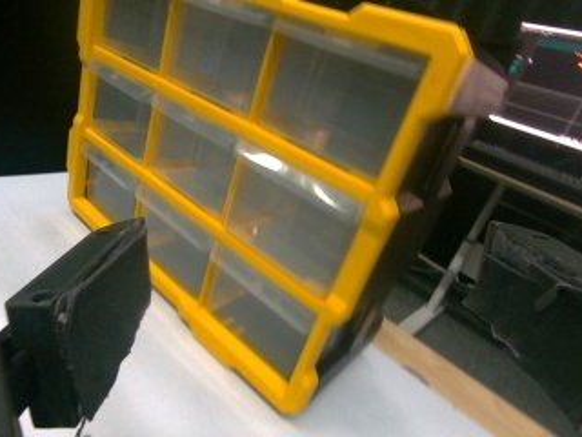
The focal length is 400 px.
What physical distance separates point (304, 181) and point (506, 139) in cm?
135.9

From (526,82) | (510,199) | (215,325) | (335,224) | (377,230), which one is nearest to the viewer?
(377,230)

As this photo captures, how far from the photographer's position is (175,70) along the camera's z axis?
1.170 ft

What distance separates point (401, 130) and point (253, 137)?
0.119 m

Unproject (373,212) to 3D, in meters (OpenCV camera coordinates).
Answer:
(0.052, -0.004, 0.252)

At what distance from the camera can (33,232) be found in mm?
444

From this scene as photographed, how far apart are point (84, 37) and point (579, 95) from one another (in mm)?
1426

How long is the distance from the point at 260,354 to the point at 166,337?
9.5cm

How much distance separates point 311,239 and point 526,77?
4.504 feet

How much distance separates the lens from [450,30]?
0.691ft

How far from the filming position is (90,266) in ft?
0.231

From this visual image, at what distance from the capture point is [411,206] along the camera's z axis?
0.279 m

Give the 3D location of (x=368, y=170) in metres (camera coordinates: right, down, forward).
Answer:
(0.051, -0.032, 0.264)

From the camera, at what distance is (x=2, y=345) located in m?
0.059

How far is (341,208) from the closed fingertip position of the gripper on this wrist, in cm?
15.9

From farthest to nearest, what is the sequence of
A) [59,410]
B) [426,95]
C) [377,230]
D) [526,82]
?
[526,82] > [377,230] > [426,95] > [59,410]

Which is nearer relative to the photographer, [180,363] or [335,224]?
[335,224]

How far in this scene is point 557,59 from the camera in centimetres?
128.3

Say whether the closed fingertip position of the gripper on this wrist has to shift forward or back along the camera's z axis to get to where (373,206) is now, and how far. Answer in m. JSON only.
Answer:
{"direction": "forward", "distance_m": 0.140}

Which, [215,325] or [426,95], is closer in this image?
[426,95]

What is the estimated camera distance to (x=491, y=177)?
1.083 m

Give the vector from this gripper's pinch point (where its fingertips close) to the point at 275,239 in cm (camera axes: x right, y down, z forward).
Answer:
(-1.6, 1.0, 20.5)

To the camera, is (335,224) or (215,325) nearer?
(335,224)

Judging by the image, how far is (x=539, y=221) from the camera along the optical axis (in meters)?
1.479

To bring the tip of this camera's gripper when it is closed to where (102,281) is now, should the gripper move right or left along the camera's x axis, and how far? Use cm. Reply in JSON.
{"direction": "left", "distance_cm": 3.8}

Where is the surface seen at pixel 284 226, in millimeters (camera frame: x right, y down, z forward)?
(-5, 6, 310)

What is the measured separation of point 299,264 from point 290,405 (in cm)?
11.7
